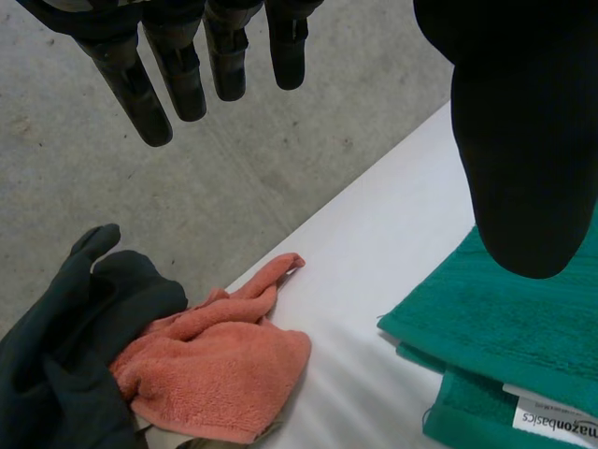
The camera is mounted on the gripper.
The distance between the lens and the dark garment at pixel (65, 346) is 29 cm.
Pixel (172, 325) has a depth from the camera of 35 cm.
The depth offset of pixel (49, 246) relative to the orange cloth at pixel (215, 365) is 30 cm.
Between pixel (327, 376) and the orange cloth at pixel (215, 365), the distance is 9 cm.
